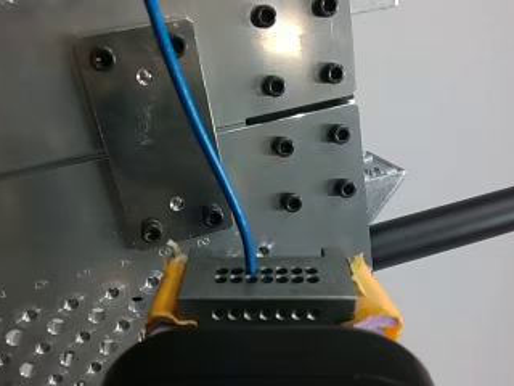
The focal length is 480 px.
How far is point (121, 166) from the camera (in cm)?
21.9
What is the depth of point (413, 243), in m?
0.31
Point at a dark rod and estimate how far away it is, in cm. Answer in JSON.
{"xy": [477, 213], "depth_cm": 32.5}
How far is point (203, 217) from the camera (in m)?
0.23
